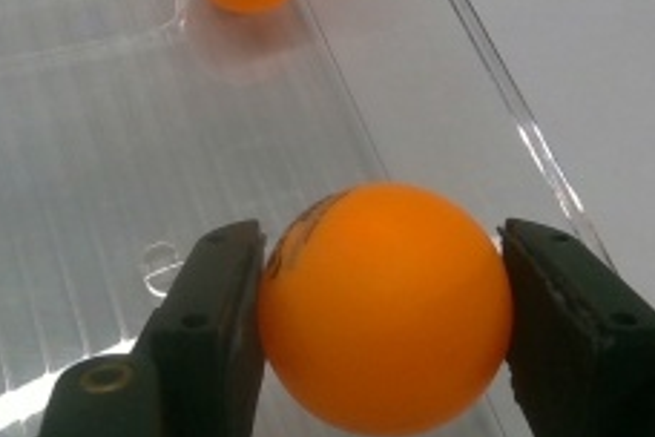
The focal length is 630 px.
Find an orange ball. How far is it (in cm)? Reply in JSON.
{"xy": [383, 309], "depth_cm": 8.2}
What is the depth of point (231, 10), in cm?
20.0
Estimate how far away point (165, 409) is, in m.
0.074
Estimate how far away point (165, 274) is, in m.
0.182
